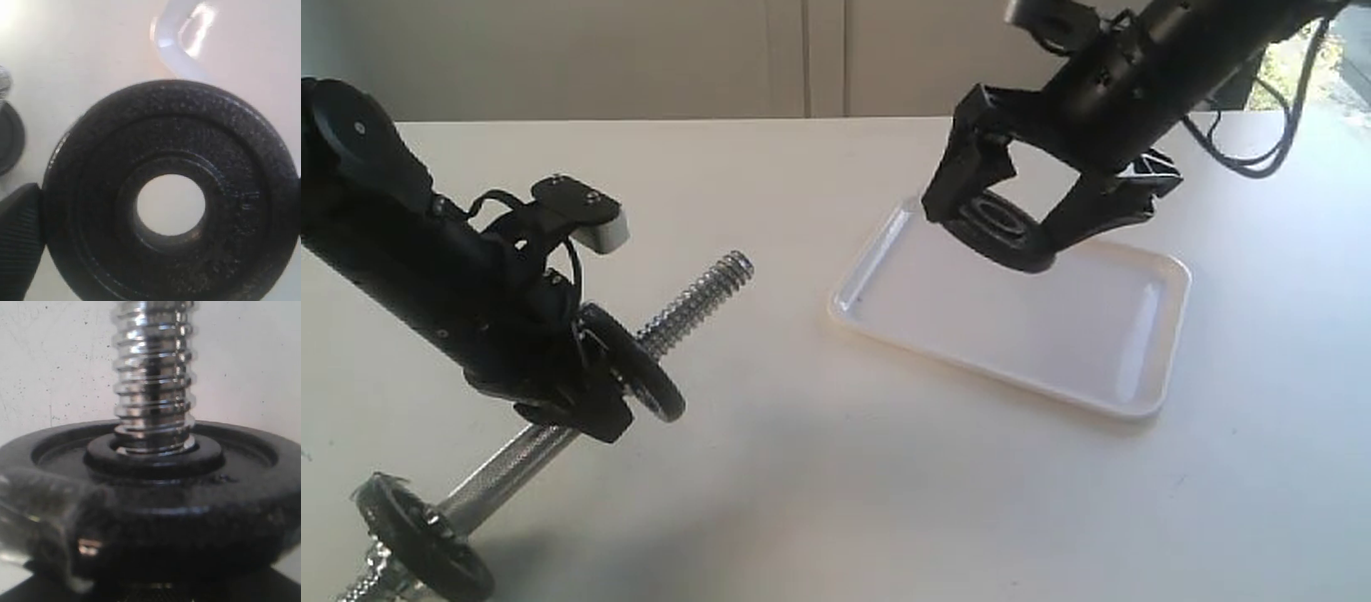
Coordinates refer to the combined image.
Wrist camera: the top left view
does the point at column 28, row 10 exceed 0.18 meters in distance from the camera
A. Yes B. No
A. Yes

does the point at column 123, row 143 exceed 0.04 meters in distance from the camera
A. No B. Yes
B. Yes

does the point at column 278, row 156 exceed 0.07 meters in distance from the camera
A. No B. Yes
B. Yes

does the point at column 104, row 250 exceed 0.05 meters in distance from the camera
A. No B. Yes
B. Yes

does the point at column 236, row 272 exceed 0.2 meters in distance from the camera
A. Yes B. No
B. No

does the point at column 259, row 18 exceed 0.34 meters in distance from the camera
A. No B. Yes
A. No

